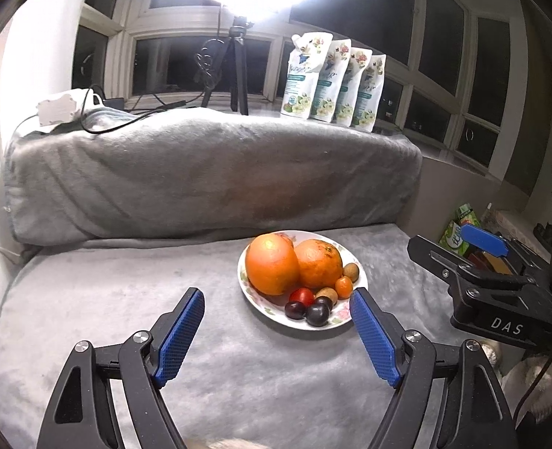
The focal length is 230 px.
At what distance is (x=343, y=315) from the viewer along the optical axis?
0.251 m

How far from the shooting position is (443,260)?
0.112 metres

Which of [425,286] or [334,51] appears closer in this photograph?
[425,286]

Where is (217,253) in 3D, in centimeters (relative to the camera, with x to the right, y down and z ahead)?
(-9.3, 4.6, 34.8)

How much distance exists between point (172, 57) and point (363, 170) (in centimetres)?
100.1

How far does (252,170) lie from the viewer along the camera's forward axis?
32.1cm

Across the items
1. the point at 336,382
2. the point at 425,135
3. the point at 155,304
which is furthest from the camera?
the point at 425,135

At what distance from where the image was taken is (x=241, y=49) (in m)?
0.317

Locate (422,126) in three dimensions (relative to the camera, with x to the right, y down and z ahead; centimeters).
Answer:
(110.7, -74.9, 133.6)

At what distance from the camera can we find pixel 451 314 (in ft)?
0.904

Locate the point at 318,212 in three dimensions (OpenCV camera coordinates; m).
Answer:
(0.080, -0.023, 0.420)

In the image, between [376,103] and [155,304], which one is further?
[376,103]

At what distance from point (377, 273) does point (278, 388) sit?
0.257 metres

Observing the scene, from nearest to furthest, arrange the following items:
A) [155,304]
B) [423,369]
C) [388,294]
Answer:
[423,369]
[155,304]
[388,294]

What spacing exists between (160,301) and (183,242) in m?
0.123

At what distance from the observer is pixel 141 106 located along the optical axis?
794mm

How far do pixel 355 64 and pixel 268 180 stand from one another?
42.2 cm

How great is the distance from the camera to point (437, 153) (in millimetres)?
1516

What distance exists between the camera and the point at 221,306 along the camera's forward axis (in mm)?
271

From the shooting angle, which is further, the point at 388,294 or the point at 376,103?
the point at 376,103

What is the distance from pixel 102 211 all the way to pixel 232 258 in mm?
227

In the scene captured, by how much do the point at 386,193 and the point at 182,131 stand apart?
1.350ft

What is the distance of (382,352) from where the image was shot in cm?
6.8
